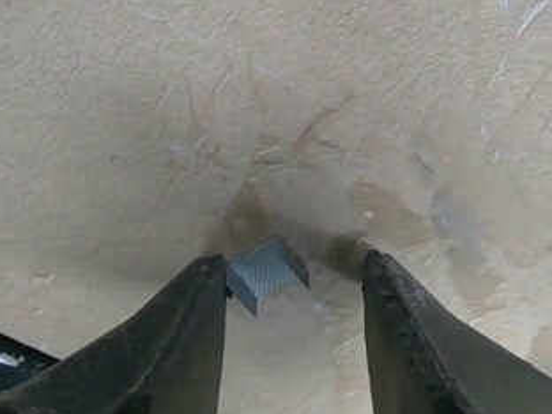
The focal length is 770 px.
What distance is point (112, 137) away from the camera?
13.6 cm

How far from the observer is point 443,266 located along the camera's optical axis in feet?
0.499

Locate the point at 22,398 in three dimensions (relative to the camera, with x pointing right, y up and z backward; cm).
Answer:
(-2.6, -2.0, -8.1)

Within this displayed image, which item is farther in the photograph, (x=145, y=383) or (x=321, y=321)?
(x=321, y=321)

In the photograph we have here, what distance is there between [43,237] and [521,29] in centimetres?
9.5

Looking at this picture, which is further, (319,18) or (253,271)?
(253,271)

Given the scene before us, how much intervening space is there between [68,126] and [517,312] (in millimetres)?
96

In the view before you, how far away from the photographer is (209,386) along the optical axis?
12.3 cm

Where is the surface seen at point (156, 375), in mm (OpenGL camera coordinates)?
(-13, -19, -86)

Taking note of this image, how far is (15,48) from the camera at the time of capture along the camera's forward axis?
12.7 cm

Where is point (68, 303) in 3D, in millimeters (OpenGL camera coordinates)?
(-42, -19, -156)

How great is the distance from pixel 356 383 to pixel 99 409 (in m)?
0.101

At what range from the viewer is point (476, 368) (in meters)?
0.088

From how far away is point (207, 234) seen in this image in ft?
0.483

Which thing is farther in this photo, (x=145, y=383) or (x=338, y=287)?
(x=338, y=287)

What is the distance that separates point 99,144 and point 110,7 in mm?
25

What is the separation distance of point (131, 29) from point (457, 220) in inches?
2.73

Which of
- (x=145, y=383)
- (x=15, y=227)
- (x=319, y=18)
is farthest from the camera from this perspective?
(x=15, y=227)

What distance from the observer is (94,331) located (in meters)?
0.160

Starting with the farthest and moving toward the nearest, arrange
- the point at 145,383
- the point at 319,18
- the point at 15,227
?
the point at 15,227
the point at 319,18
the point at 145,383

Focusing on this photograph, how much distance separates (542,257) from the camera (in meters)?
0.151

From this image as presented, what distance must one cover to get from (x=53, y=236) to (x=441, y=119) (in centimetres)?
7.5

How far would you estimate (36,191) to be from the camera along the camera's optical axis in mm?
142
